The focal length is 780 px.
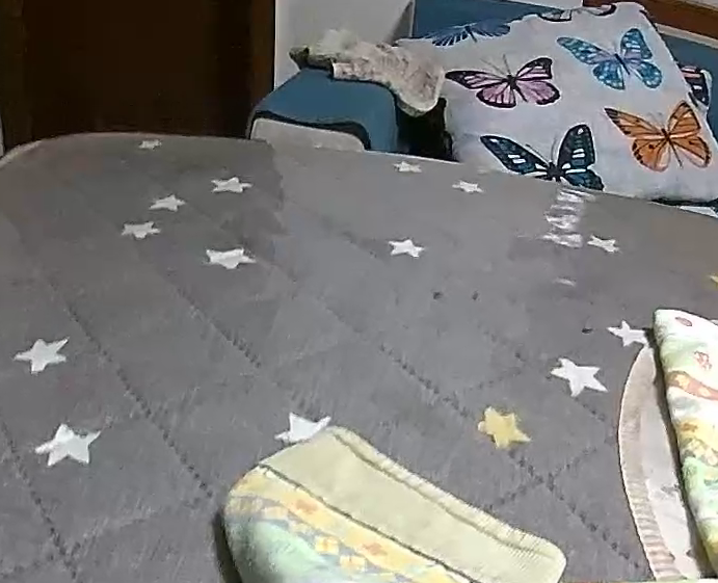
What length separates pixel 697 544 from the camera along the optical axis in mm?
250

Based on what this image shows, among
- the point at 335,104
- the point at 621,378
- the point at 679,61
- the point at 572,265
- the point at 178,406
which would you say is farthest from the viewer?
the point at 679,61

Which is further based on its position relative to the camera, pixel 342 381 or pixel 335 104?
pixel 335 104

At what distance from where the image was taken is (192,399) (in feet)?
0.969

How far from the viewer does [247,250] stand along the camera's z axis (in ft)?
1.390

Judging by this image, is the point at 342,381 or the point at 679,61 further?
the point at 679,61

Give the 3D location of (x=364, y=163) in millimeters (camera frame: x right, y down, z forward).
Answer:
(5, -96, 574)

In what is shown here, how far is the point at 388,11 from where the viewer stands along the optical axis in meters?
1.919

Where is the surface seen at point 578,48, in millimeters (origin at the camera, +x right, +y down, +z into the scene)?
(467, -530, 1551)

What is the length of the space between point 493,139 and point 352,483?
4.252 ft

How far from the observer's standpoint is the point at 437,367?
330mm

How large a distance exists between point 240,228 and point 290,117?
2.689 ft

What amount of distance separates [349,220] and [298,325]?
133mm

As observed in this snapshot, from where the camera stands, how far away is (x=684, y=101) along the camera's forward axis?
5.027ft

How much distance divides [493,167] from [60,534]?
4.291ft

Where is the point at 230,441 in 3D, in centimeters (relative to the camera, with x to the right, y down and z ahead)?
(-4.7, 5.4, 27.4)

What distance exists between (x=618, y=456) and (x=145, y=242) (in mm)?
276

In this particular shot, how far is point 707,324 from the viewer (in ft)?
1.239

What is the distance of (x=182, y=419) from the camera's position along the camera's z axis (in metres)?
0.284

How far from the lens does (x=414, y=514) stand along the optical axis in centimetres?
22.8

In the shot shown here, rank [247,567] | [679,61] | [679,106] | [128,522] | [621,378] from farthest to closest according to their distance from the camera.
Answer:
[679,61], [679,106], [621,378], [128,522], [247,567]

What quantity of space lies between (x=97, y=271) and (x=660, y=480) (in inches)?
11.39

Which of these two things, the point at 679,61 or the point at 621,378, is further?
the point at 679,61
